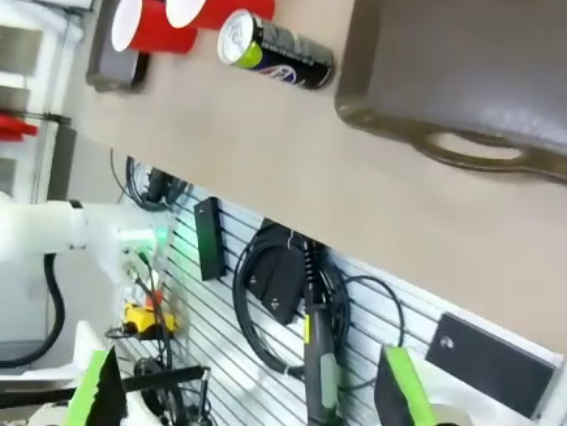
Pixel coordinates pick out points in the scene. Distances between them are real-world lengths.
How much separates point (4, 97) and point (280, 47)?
14.020ft

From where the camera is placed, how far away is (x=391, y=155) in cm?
42.5

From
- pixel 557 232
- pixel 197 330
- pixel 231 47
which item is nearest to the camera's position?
pixel 557 232

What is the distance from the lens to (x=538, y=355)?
436mm

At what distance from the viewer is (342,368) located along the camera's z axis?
0.621 metres

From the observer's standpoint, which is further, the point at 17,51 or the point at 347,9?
the point at 17,51

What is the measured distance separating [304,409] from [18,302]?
436.5 centimetres

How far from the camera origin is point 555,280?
30.7 centimetres

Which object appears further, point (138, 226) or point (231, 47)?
point (138, 226)

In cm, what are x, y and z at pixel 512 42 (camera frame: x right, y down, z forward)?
(18.7, -13.6, 33.5)

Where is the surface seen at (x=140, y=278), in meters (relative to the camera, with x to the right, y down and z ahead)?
(-0.306, 0.140, 0.977)

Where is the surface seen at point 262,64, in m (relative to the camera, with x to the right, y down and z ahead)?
(-0.018, -0.139, 0.428)

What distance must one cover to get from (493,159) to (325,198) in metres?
0.194

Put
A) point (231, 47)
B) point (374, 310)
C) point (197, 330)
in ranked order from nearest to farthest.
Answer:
1. point (231, 47)
2. point (374, 310)
3. point (197, 330)

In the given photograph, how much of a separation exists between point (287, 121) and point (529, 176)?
0.281 m

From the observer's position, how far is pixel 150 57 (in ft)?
2.613

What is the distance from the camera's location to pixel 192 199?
944 millimetres

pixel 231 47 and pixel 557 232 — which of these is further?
pixel 231 47

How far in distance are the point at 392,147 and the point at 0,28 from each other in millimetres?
4492

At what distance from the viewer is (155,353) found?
947 mm

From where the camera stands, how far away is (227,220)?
866 millimetres

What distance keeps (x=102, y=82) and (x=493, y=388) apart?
3.018 ft

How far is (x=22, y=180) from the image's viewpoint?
12.668 feet
